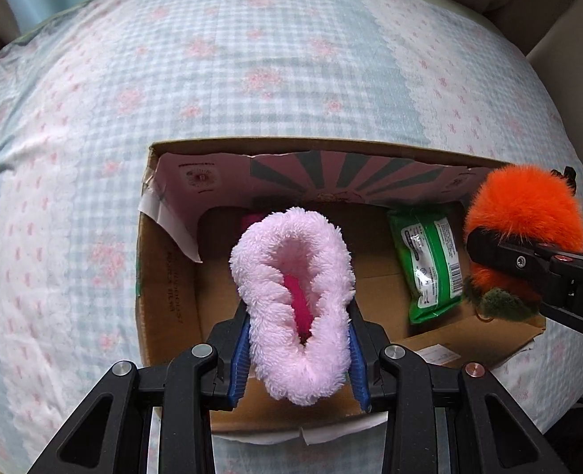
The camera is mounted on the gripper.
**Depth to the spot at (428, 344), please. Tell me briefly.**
Roughly 203 millimeters from the viewpoint.

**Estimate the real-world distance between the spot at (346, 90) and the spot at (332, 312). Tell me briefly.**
Close to 296 millimeters.

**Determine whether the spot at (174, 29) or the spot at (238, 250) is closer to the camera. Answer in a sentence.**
The spot at (238, 250) is closer.

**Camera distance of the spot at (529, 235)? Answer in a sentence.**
It's about 83 millimeters away.

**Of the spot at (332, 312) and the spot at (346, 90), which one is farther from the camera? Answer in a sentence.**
I'd go with the spot at (346, 90).

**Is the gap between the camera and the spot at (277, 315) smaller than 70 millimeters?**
no

